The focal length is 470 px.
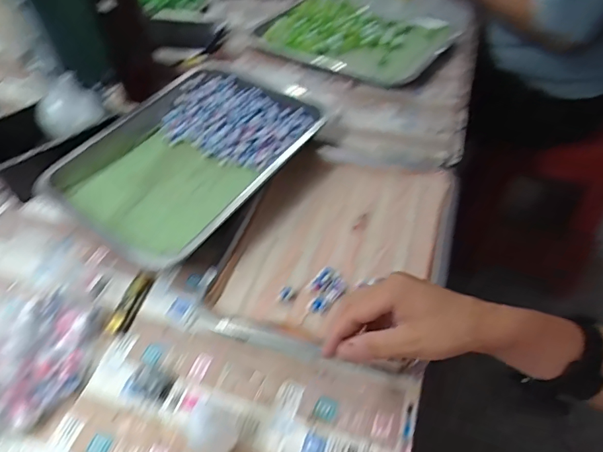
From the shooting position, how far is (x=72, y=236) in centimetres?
58.1

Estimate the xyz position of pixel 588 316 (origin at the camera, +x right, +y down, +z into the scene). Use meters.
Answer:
(0.791, 0.249, 1.284)

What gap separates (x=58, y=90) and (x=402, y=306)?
525 mm

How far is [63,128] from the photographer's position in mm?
627

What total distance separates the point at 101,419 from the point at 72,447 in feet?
0.105

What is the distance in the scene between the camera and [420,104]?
0.699m

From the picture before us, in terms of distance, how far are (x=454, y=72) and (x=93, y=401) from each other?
66.5 cm

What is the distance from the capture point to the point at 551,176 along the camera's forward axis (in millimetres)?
1076

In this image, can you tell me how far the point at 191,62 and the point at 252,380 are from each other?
51.2 centimetres

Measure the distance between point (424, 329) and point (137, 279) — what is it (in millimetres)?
342

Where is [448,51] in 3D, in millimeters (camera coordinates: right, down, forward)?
(241, -286, 763)

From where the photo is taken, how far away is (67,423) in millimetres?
439

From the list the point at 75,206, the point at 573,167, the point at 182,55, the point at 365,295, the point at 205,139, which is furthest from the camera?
the point at 573,167

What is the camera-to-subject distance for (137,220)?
592 millimetres

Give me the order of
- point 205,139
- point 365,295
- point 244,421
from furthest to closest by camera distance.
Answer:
point 205,139 > point 244,421 > point 365,295

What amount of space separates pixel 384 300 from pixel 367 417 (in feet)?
0.457

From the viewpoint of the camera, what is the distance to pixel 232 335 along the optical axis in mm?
482

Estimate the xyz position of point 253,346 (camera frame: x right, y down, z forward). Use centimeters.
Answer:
(-5.0, 12.5, 48.3)

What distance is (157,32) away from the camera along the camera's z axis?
79.7 cm

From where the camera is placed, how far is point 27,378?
0.454 meters

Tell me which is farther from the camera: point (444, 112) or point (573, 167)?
point (573, 167)

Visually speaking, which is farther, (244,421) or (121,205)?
(121,205)

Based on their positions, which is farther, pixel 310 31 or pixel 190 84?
pixel 310 31
